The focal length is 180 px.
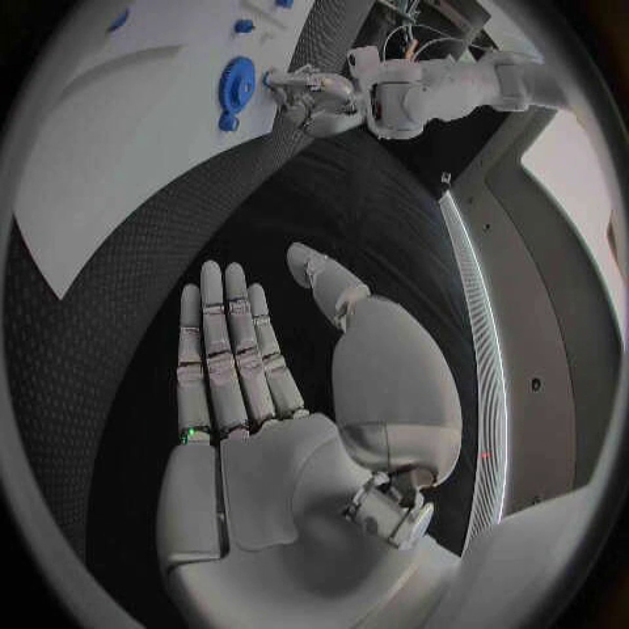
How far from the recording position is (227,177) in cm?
24.4

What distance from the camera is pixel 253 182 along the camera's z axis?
0.351m

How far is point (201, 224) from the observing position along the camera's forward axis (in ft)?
0.779

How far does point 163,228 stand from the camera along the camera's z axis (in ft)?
0.522

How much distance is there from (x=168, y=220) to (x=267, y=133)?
24.7 centimetres

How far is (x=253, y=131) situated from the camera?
0.232 metres

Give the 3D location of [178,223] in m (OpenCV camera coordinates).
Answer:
(-0.172, -0.096, 0.184)

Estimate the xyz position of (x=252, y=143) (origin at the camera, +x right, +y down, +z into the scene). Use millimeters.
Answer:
(-104, -249, 255)

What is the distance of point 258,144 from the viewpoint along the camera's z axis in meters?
0.278

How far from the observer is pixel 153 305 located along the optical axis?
194 mm

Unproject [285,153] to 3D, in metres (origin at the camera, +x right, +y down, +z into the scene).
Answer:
(-0.072, -0.379, 0.438)

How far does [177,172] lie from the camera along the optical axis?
5.42 inches

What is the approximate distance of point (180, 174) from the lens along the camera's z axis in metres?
0.143

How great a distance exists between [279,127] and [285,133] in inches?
1.83
